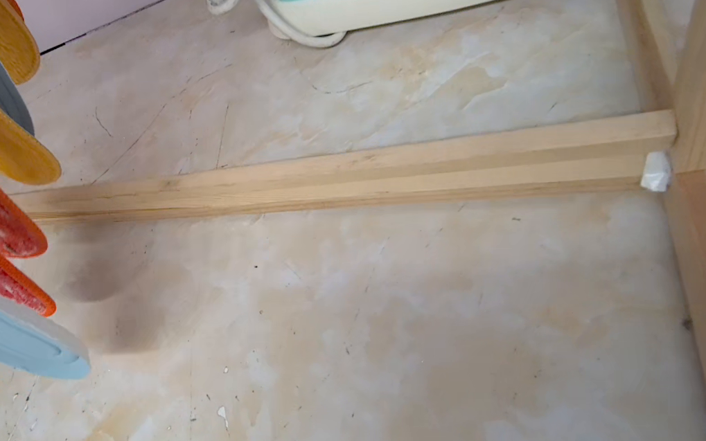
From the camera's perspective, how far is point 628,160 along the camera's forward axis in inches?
10.22

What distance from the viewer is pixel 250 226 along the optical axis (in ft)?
1.06

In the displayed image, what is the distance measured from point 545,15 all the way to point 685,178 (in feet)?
0.47

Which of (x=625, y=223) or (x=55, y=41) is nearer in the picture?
(x=625, y=223)

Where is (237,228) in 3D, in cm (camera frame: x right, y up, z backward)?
(-8.3, -0.5, -32.5)

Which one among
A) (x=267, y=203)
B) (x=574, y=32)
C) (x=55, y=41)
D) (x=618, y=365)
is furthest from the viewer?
(x=55, y=41)

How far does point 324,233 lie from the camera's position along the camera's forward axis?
305 millimetres

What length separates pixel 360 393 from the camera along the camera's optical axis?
249 millimetres

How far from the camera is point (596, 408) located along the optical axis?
0.748 ft

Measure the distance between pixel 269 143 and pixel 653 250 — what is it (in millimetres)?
234

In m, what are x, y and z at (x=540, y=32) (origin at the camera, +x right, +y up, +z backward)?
(0.110, 0.109, -0.344)

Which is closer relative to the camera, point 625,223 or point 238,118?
point 625,223

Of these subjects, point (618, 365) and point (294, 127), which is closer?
point (618, 365)

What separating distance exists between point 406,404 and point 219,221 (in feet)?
0.58

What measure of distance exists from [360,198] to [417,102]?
84 mm

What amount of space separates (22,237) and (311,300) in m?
0.17

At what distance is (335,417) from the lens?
9.63 inches

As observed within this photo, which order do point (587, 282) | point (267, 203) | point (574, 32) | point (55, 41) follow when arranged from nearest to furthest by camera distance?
1. point (587, 282)
2. point (267, 203)
3. point (574, 32)
4. point (55, 41)

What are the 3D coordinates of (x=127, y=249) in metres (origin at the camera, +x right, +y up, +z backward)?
(-0.181, -0.021, -0.343)

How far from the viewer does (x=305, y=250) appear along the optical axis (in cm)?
30.3

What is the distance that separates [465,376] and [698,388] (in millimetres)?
84

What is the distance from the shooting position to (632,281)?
0.828 feet

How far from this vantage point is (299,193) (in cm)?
29.6
